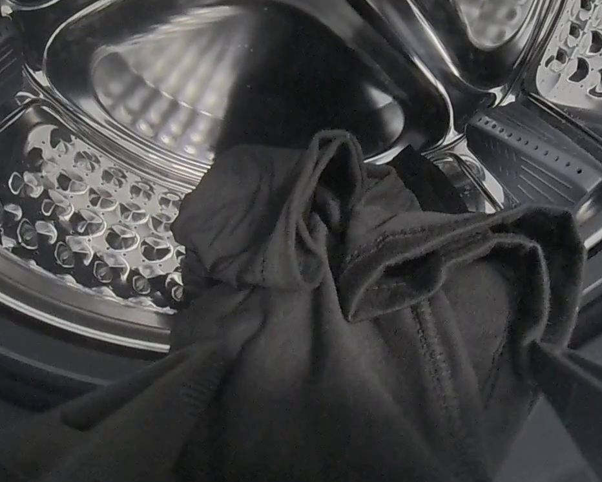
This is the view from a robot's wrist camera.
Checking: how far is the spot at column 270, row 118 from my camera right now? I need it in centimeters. about 29.6 cm
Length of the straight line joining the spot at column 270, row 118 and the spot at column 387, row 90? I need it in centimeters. about 11.0 cm
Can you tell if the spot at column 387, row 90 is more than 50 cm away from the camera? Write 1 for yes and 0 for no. 0
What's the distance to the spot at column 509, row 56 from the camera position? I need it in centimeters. about 25.1 cm
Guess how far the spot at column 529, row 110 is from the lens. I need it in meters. about 0.232 m
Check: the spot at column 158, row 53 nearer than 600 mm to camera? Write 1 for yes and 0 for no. 1
